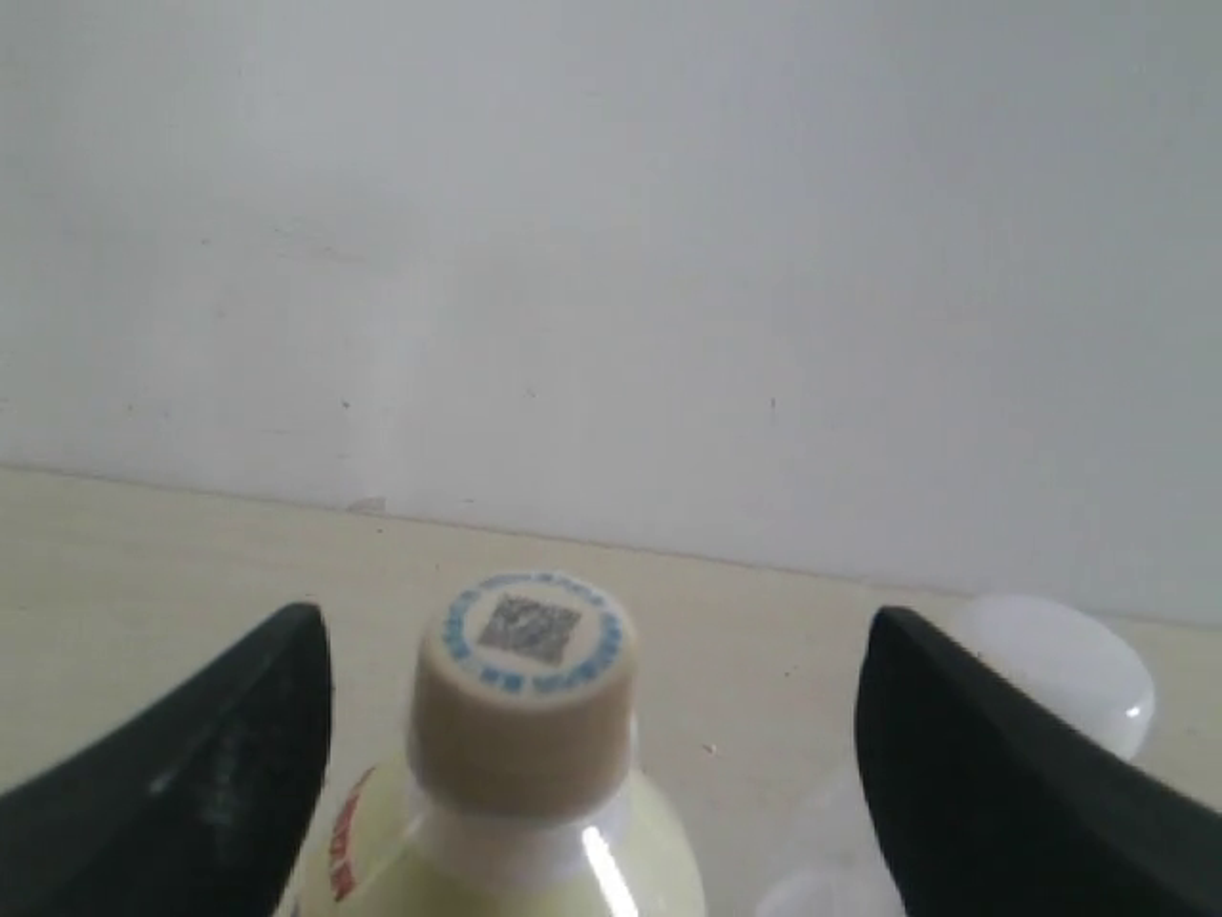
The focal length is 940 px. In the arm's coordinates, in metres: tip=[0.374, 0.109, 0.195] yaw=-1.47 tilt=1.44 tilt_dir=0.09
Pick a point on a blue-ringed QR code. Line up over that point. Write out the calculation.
Blue-ringed QR code: pixel (526, 627)
Where the gripper would land: (603, 675)
Error right in the image ≈ -0.011 m
Error up in the image ≈ 0.007 m
Image right, in the arm's axes = (cos(yaw), sin(yaw)) = (cos(-1.47), sin(-1.47)) = (0.101, -0.995)
Image up, in the arm's axes = (-sin(yaw), cos(yaw)) = (0.995, 0.101)
Move = error right * image right + error up * image up = -0.011 * (0.101, -0.995) + 0.007 * (0.995, 0.101) = (0.006, 0.012) m
New position = tip + move = (0.374, 0.109) + (0.006, 0.012) = (0.380, 0.121) m
Distance to move = sqrt(0.006^2 + 0.012^2) = 0.013 m
Lined up already (within 0.02 m)? 0.013 < 0.02, so yes
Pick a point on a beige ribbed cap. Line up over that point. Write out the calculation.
Beige ribbed cap: pixel (526, 690)
Where the gripper would land: (603, 675)
Error right in the image ≈ -0.010 m
Error up in the image ≈ -0.004 m
Image right, in the arm's axes = (cos(yaw), sin(yaw)) = (cos(-1.47), sin(-1.47)) = (0.101, -0.995)
Image up, in the arm's axes = (-sin(yaw), cos(yaw)) = (0.995, 0.101)
Move = error right * image right + error up * image up = -0.010 * (0.101, -0.995) + (-0.004) * (0.995, 0.101) = (-0.005, 0.010) m
New position = tip + move = (0.374, 0.109) + (-0.005, 0.010) = (0.369, 0.119) m
Distance to move = sqrt((-0.005)^2 + 0.010^2) = 0.011 m
Lined up already (within 0.02 m)? 0.011 < 0.02, so yes
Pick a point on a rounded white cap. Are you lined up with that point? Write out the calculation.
Rounded white cap: pixel (1060, 669)
Where the gripper would land: (603, 675)
Error right in the image ≈ 0.072 m
Error up in the image ≈ 0.021 m
Image right, in the arm's axes = (cos(yaw), sin(yaw)) = (cos(-1.47), sin(-1.47)) = (0.101, -0.995)
Image up, in the arm's axes = (-sin(yaw), cos(yaw)) = (0.995, 0.101)
Move = error right * image right + error up * image up = 0.072 * (0.101, -0.995) + 0.021 * (0.995, 0.101) = (0.028, -0.070) m
New position = tip + move = (0.374, 0.109) + (0.028, -0.070) = (0.402, 0.039) m
Distance to move = sqrt(0.028^2 + (-0.070)^2) = 0.075 m
Lined up (within 0.02 m)? 0.075 >= 0.02, so no
